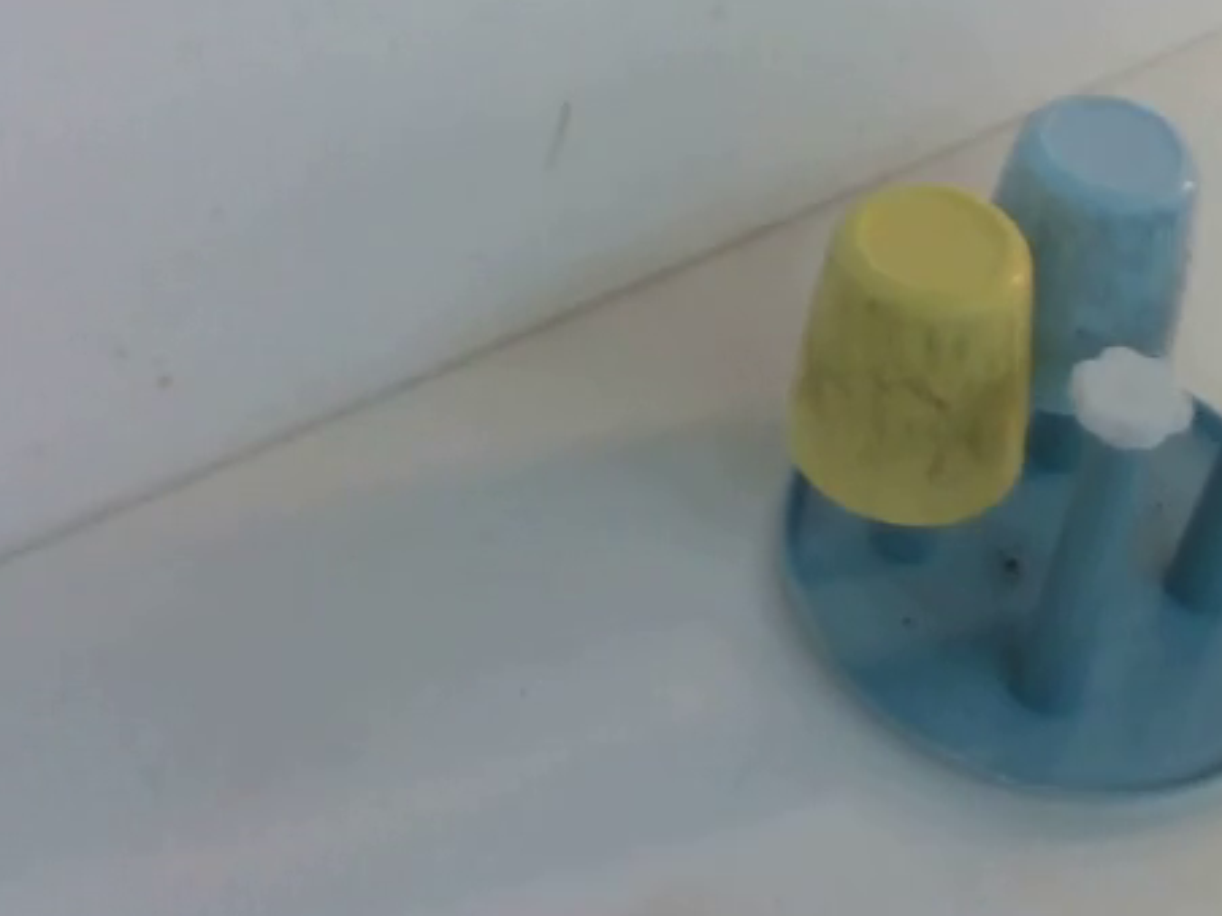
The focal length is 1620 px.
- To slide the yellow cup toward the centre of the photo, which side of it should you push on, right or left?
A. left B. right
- B
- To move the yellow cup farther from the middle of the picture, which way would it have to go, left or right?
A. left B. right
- B
